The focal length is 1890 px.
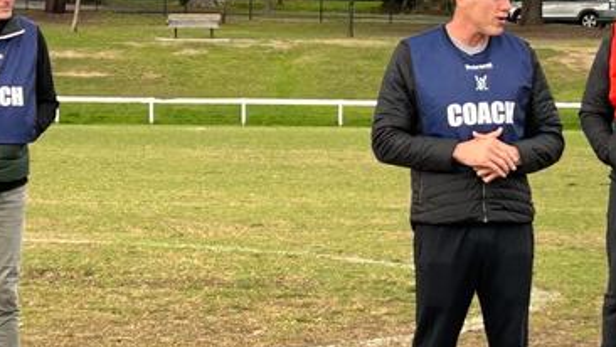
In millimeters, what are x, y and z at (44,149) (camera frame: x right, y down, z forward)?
(-4004, -371, 28653)

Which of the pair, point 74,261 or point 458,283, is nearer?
point 458,283

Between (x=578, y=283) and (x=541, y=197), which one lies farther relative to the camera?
(x=541, y=197)

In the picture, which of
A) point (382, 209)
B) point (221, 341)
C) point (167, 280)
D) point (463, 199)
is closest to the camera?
point (463, 199)

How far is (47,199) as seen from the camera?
20.9 meters

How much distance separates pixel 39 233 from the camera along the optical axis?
1768 centimetres

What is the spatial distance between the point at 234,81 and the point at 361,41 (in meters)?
9.83

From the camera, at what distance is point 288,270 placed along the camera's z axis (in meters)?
15.3

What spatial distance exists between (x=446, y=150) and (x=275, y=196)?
1409 cm

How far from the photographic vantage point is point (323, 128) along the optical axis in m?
36.6

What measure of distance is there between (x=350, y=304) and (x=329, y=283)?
39.0 inches

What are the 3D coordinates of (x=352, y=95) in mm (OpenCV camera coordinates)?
(1075, -1886, 45563)

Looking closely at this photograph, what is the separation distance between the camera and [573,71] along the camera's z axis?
4859 centimetres

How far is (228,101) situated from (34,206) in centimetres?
1785

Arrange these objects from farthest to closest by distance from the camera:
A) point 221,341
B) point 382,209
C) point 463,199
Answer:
point 382,209 > point 221,341 > point 463,199

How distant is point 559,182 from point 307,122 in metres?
15.6

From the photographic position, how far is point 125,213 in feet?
64.4

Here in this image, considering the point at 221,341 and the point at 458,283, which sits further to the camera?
the point at 221,341

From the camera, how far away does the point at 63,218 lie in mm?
19028

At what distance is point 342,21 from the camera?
7071cm

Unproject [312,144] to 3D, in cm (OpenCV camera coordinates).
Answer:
(7, -48, 3108)

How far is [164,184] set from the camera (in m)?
23.0

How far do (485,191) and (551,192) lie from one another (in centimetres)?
1500
